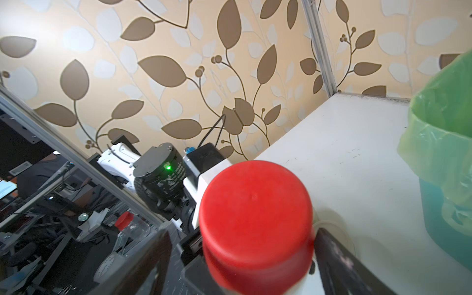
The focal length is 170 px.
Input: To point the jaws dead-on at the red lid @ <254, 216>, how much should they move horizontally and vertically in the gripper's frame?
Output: Roughly 0.007 m to the right and 0.017 m up.
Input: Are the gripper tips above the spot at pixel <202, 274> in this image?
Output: Yes.
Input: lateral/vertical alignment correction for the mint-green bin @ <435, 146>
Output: Move 0.194 m to the right and 0.012 m up.
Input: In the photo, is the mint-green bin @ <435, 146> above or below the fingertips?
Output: The mint-green bin @ <435, 146> appears above the fingertips in the photo.
